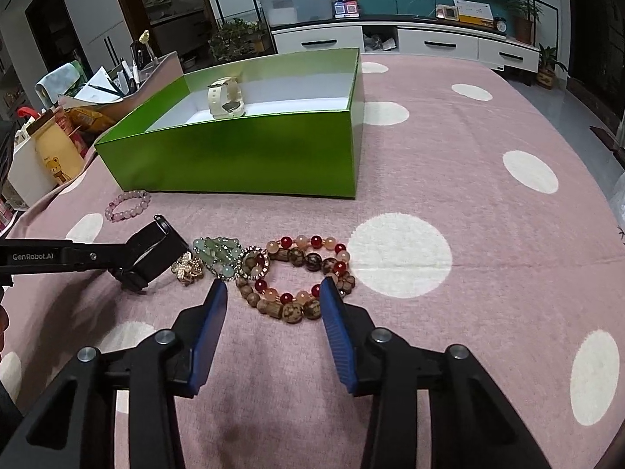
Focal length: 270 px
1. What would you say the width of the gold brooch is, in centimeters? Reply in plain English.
The width across the gold brooch works out to 2.1 cm.
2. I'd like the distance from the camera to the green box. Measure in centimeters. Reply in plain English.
Relative to the camera, the green box sits at a depth of 19.9 cm.
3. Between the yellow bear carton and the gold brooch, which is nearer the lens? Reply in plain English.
The nearer to the camera, of the gold brooch and the yellow bear carton, is the gold brooch.
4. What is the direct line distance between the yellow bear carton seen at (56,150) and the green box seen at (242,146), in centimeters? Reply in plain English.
Straight-line distance, the yellow bear carton to the green box: 40.2 cm.
